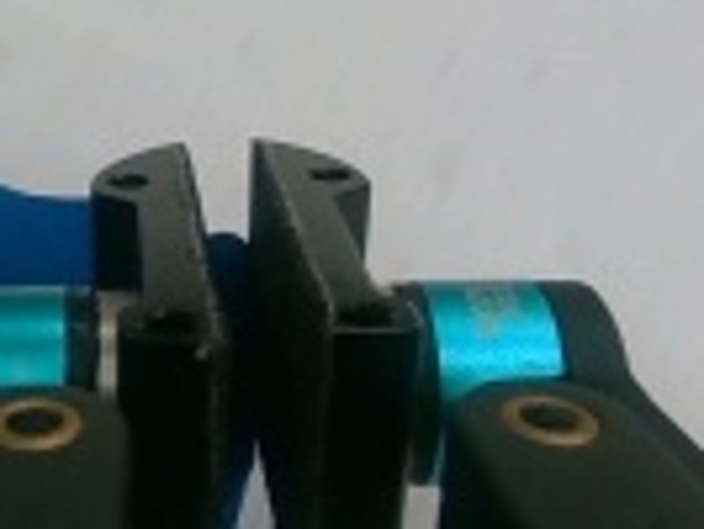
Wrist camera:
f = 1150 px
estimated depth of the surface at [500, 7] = 181 millimeters
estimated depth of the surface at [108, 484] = 66 millimeters
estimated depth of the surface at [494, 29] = 179 millimeters
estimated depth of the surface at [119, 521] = 63 millimeters
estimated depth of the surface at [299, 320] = 93 millimeters
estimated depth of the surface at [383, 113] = 169 millimeters
